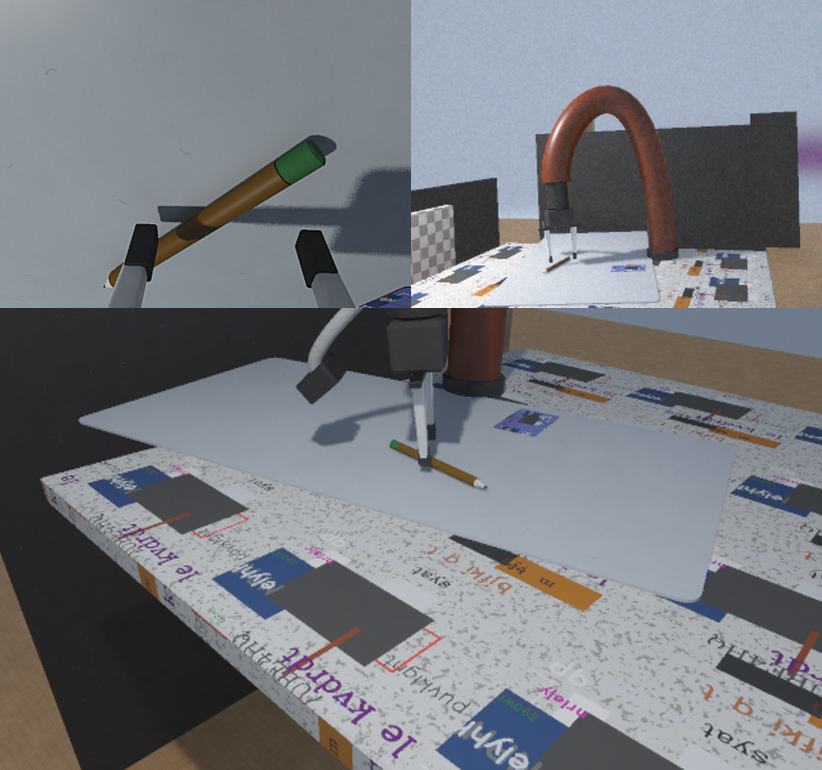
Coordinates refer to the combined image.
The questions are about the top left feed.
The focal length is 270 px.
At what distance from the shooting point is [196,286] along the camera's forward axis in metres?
0.167

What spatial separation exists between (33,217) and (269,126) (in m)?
0.110

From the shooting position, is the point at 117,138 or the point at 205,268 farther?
the point at 205,268

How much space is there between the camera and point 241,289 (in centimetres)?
17.0

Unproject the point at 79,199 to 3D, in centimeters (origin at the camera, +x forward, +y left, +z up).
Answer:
(11.3, 5.3, -1.9)

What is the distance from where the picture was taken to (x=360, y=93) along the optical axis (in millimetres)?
81

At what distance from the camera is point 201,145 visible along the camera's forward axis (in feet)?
0.309

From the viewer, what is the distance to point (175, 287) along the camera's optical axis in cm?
16.8

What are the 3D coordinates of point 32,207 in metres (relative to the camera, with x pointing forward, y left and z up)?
(0.117, 0.075, -0.023)

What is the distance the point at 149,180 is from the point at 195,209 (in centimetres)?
2.5

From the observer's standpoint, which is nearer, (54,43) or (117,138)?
(54,43)

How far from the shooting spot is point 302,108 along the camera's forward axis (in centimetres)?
8.4

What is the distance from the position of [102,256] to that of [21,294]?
0.081 m

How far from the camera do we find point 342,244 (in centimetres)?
13.6

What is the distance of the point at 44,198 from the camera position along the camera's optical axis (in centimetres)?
11.2

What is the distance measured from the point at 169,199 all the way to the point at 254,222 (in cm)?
4.1
